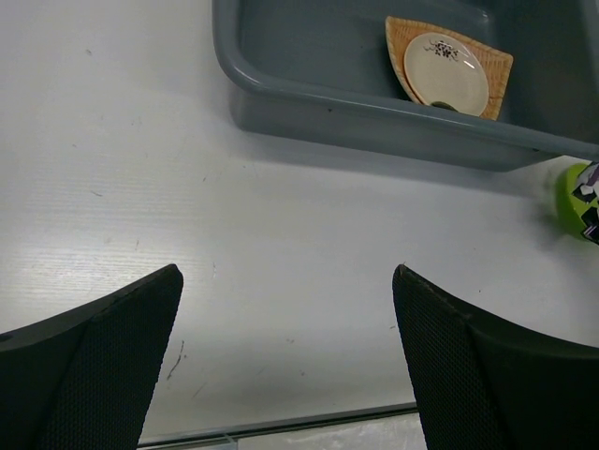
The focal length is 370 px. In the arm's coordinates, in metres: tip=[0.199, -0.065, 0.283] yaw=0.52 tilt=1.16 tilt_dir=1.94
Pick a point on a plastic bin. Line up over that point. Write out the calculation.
Plastic bin: pixel (306, 65)
Where the gripper would land: (210, 302)
Offset right in the picture ≈ 0.103 m
Offset up in the picture ≈ 0.318 m
Picture right, in the arm's axes = (cos(yaw), sin(yaw)) = (cos(0.52), sin(0.52)) = (0.868, 0.497)
Picture up, in the arm's axes = (-sin(yaw), cos(yaw)) = (-0.497, 0.868)
Move = offset right * picture right + offset up * picture up = 0.103 * (0.868, 0.497) + 0.318 * (-0.497, 0.868) = (-0.069, 0.327) m
Target = tip + move = (0.199, -0.065) + (-0.069, 0.327) = (0.130, 0.262) m
Length of the move = sqrt((-0.069)^2 + 0.327^2) = 0.334 m
Lined up before the move (within 0.02 m)? 0.334 >= 0.02, so no
